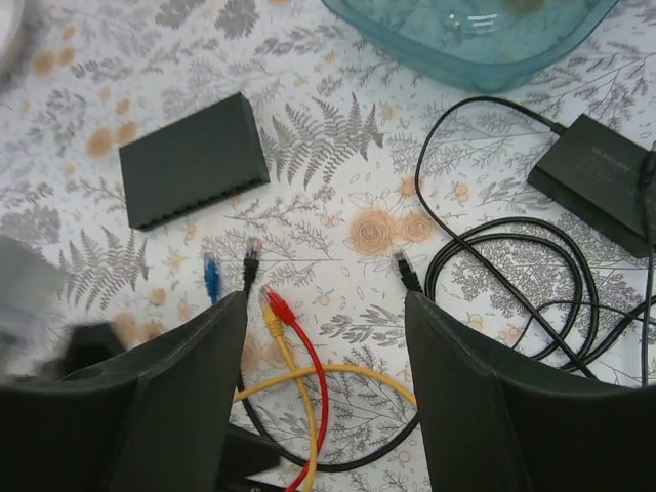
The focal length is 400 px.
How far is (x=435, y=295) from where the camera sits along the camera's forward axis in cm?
34.9

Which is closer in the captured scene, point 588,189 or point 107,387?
point 107,387

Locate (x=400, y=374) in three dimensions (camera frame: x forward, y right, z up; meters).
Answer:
(0.345, 0.062, -0.106)

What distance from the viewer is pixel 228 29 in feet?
1.55

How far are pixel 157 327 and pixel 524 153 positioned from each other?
1.300 ft

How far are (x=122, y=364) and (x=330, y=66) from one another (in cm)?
40.8

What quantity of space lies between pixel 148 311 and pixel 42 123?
319mm

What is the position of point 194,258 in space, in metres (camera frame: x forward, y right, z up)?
(0.424, -0.141, -0.009)

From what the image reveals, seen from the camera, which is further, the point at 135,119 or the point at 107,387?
the point at 135,119

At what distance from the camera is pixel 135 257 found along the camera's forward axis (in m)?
0.45

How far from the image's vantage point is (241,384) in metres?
0.38

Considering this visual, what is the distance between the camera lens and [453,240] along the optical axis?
0.35 m

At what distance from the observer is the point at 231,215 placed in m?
0.42

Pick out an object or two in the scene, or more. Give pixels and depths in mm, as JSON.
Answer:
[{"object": "blue plug", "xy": [210, 275], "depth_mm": 403}, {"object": "switch box", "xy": [190, 159], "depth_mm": 419}, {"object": "switch port", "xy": [204, 201], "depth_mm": 421}, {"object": "yellow plug", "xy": [271, 320], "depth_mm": 378}, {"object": "black plug", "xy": [252, 271], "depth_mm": 398}]

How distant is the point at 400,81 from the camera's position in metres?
0.40

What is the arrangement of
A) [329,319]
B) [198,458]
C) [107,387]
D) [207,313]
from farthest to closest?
[329,319] → [207,313] → [198,458] → [107,387]

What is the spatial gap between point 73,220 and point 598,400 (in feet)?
1.82

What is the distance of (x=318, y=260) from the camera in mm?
385
